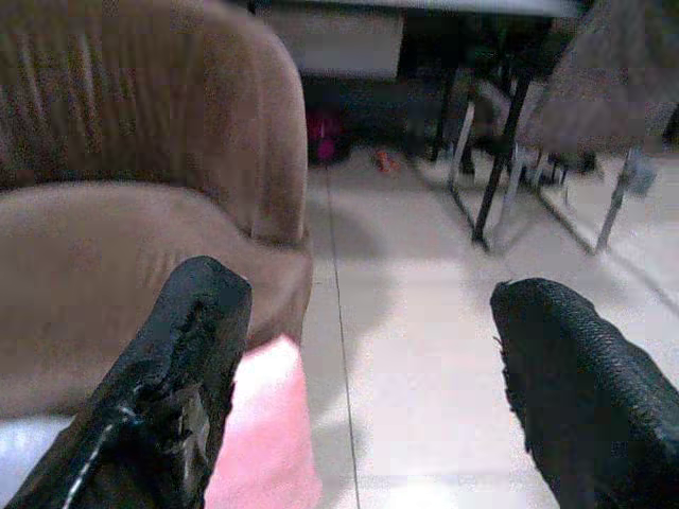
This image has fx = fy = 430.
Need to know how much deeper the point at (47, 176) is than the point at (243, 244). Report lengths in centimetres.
Looks like 11.8 centimetres.

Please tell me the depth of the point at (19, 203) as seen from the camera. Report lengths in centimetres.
78.2 centimetres, roughly.

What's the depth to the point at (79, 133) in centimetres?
I'd estimate 82.2 centimetres.

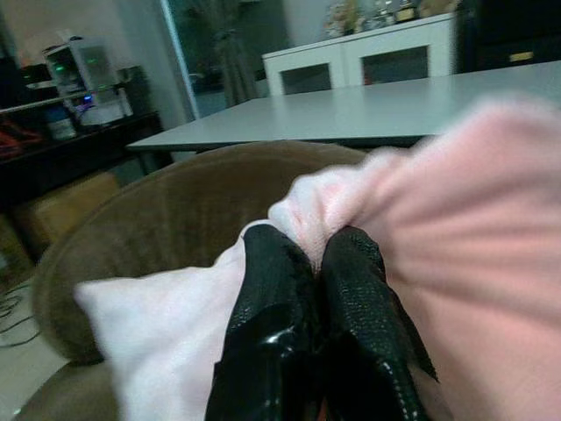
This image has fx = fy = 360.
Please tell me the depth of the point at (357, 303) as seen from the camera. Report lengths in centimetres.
6.3 centimetres, roughly.

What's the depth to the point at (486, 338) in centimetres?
I'd estimate 8.9 centimetres.

